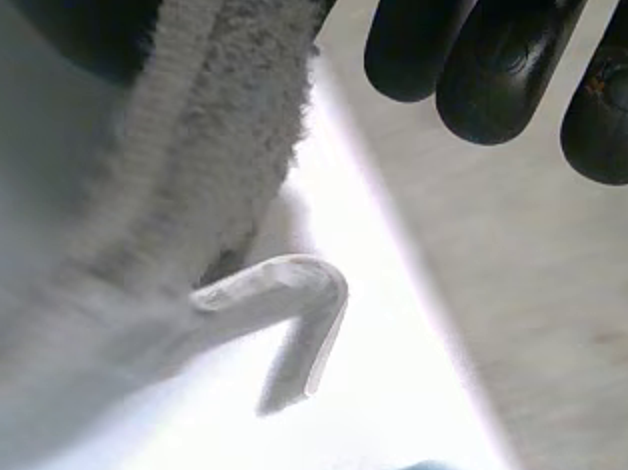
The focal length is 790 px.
<question>Can you tell how far the spot at pixel (x=313, y=391) is from the camera?</question>
<answer>16 inches</answer>
<question>Could you estimate how much farther the spot at pixel (x=541, y=171) is from the camera than the spot at pixel (x=193, y=409)?</question>
<answer>9 inches</answer>
<question>Could you work out the distance between the spot at pixel (x=509, y=389) and the spot at pixel (x=193, y=409)?</question>
<answer>13 inches</answer>
<question>From where this photo was taken, how far away is the spot at pixel (x=555, y=399)?</question>
<answer>23 inches</answer>
<question>Is the camera closer to the spot at pixel (x=345, y=335) than to the spot at pixel (x=449, y=371)? (yes/no)</question>
<answer>yes</answer>
<question>Compute the depth of the spot at pixel (x=509, y=389) in camera coordinates.</question>
<answer>23 inches</answer>
<question>Next, the distance between the spot at pixel (x=313, y=391) and the spot at pixel (x=541, y=171).</question>
<answer>10 inches</answer>
